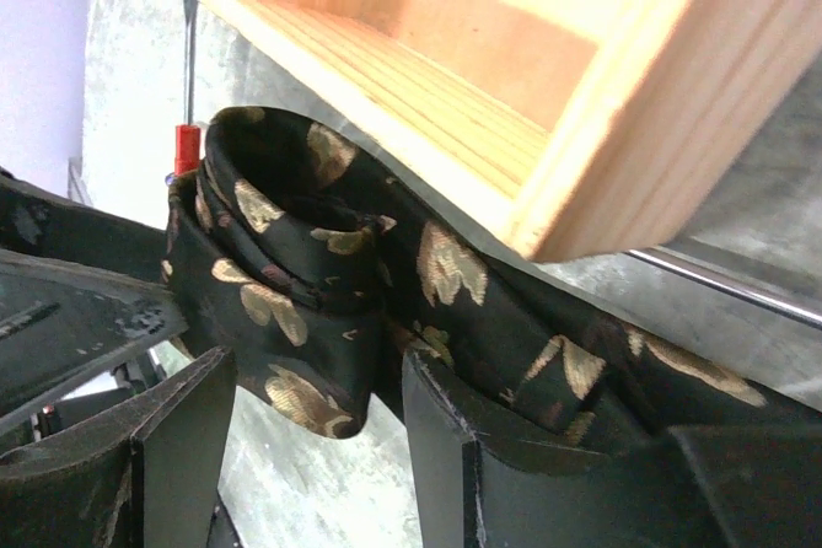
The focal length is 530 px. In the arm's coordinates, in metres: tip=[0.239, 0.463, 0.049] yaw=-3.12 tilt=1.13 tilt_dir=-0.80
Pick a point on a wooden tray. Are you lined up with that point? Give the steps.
Wooden tray: pixel (573, 111)
Going straight down, the gripper lands at: (318, 359)
Error right in the image ≈ 0.082 m
Error up in the image ≈ 0.053 m
Image right, in the arm's axes = (cos(yaw), sin(yaw)) = (cos(-3.12), sin(-3.12)) = (-1.000, -0.022)
Image up, in the arm's axes = (-sin(yaw), cos(yaw)) = (0.022, -1.000)
Move = error right × image right + error up × image up = 0.082 × (-1.000, -0.022) + 0.053 × (0.022, -1.000) = (-0.081, -0.055) m
New position = tip + move = (0.239, 0.463) + (-0.081, -0.055) = (0.158, 0.408) m
Length of the move = √((-0.081)² + (-0.055)²) = 0.098 m
Lined up (within 0.02 m)? 0.098 ≥ 0.02, so no
